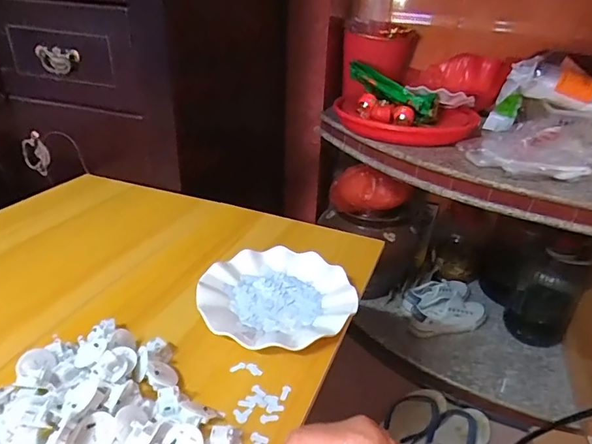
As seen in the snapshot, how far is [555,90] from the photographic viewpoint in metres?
0.859

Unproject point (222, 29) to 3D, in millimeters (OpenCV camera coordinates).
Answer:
(-221, -584, 1346)

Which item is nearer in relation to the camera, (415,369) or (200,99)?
(415,369)

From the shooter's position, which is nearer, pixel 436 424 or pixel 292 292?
pixel 292 292

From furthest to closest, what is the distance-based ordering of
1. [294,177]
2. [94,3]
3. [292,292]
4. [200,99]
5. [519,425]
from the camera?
[294,177] > [200,99] > [519,425] > [94,3] > [292,292]

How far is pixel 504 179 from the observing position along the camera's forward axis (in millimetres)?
819

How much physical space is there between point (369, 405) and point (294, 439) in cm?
128.2

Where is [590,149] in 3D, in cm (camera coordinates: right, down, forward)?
(55.5, -13.7, 79.6)

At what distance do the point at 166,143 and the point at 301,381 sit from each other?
529mm

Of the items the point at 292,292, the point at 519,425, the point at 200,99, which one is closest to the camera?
the point at 292,292

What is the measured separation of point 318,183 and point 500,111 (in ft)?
1.861

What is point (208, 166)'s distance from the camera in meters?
1.338

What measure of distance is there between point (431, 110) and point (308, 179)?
0.488m

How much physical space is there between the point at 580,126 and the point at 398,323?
0.671 m

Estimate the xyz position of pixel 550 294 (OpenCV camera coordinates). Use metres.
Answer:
(0.659, 0.187, 1.100)

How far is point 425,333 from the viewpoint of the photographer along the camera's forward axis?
1186mm

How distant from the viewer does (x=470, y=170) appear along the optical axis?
850mm

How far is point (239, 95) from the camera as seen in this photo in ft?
4.018

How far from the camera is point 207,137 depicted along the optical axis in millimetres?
1278

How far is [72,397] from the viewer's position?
389 mm

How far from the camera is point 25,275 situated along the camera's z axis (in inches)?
24.36

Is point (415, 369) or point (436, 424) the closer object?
point (436, 424)

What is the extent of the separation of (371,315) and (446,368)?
23.9 cm
